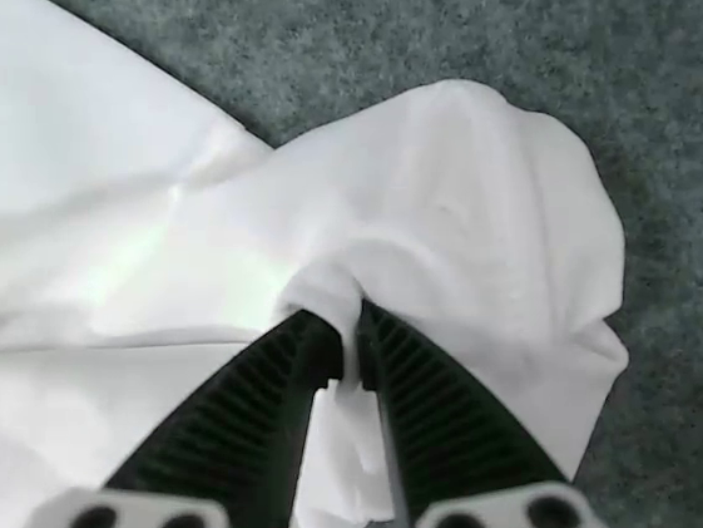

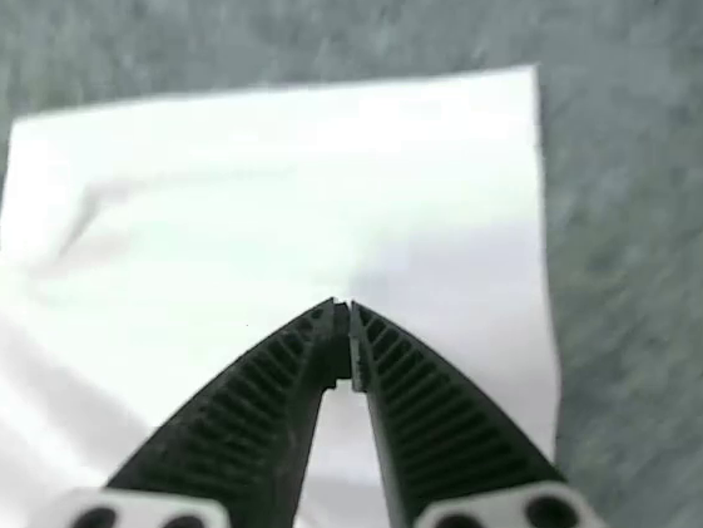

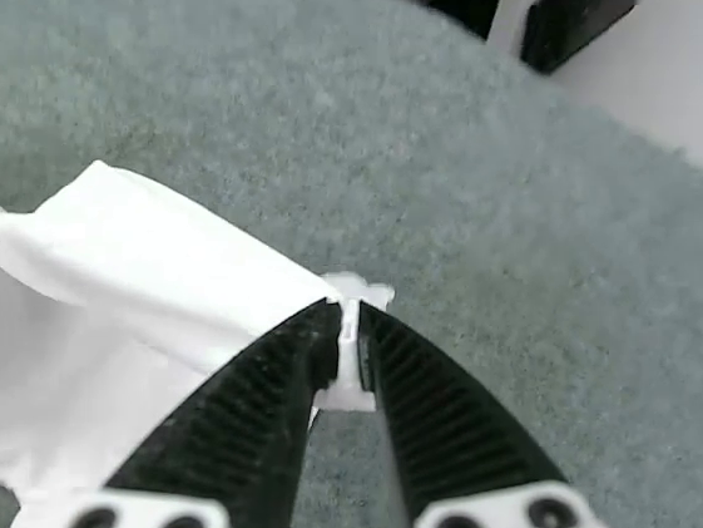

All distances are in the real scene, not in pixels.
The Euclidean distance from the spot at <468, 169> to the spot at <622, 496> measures 26.0 centimeters.
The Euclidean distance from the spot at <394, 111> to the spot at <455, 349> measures 18.1 centimeters.
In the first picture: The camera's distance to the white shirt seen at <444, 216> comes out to 13.5 centimeters.
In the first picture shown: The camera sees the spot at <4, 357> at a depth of 15.9 centimeters.
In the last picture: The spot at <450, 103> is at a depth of 44.2 centimeters.
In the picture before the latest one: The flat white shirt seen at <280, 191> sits 12.4 centimeters from the camera.
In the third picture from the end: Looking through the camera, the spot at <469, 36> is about 13.9 centimeters away.
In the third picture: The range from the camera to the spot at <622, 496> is 40.6 centimeters.
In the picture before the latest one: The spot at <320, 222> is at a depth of 12.6 centimeters.
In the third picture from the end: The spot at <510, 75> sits 13.9 centimeters from the camera.
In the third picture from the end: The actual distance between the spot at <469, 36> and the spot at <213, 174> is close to 7.3 centimeters.
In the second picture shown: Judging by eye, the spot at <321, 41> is 11.6 centimeters from the camera.
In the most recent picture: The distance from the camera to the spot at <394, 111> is 42.5 centimeters.
